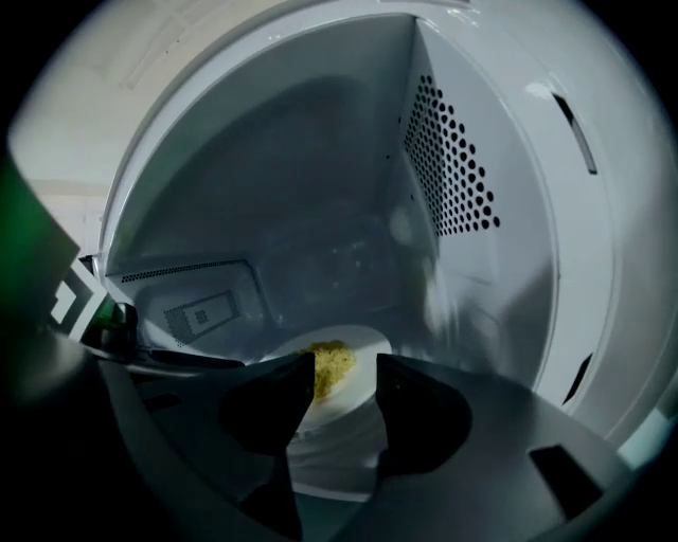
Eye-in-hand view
The 3D distance between the plate at (364, 344) and pixel (481, 279) comes to 13.3 cm.
The picture puts pixel (309, 276) at a depth of 31.8 cm.
The distance between the lens and the plate at (364, 344) is 15.5 cm.
The segment joining pixel (309, 276) and pixel (218, 315) has a length of 18.7 cm.
From where the picture was taken, pixel (220, 304) is about 24.9 cm away.
The real-world distance between pixel (390, 258) and pixel (220, 304) is approximately 31.9 cm.
